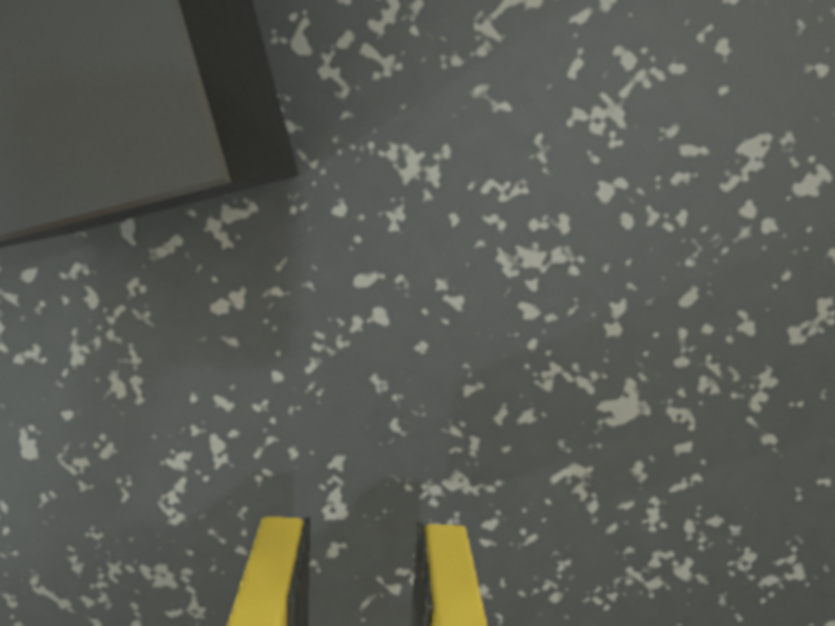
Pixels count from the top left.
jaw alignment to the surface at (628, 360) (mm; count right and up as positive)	(+52, +33)
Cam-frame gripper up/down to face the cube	up
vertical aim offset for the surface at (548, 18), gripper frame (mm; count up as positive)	+95
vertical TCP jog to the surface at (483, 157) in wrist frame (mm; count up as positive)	+71
